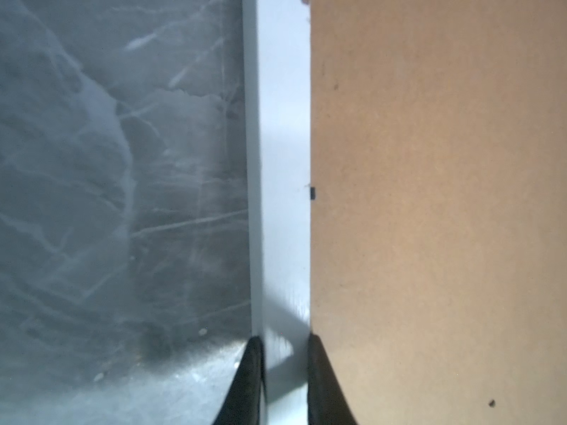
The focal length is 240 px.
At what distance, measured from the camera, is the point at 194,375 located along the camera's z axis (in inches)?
4.01

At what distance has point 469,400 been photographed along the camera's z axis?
12.7cm

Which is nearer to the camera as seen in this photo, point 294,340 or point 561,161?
point 294,340

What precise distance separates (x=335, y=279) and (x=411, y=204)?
47mm

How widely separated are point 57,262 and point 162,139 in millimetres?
54

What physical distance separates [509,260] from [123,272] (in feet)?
0.600

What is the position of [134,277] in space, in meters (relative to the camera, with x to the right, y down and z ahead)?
(-0.057, 0.023, 0.091)

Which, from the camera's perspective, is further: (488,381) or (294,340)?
(488,381)

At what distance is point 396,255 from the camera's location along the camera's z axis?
0.107 meters

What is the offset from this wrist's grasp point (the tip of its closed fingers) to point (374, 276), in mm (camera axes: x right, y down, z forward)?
(40, -25, 13)

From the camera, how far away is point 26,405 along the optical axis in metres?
0.085

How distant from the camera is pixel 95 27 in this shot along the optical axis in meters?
0.080

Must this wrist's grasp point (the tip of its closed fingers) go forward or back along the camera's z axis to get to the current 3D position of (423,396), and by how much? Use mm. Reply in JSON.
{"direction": "forward", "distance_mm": 27}

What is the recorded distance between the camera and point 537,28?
11.5cm

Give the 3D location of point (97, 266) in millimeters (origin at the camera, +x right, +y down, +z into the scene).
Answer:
(-67, 18, 87)

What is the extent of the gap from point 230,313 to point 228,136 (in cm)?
7.0

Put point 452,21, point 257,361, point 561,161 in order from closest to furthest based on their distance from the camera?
point 257,361
point 452,21
point 561,161

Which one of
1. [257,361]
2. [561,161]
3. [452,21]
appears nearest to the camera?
[257,361]

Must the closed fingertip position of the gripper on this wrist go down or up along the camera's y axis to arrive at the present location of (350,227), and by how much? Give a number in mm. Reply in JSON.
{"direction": "up", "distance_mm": 46}

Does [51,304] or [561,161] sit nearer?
[51,304]

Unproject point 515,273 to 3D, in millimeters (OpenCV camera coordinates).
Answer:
(126, 31, 125)

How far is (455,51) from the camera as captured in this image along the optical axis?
0.103 meters

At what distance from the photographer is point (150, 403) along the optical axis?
0.320ft

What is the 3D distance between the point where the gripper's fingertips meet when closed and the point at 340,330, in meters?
0.031

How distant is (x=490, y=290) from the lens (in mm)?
122

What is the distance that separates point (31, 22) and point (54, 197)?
5.1 centimetres

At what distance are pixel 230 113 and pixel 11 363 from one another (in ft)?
0.370
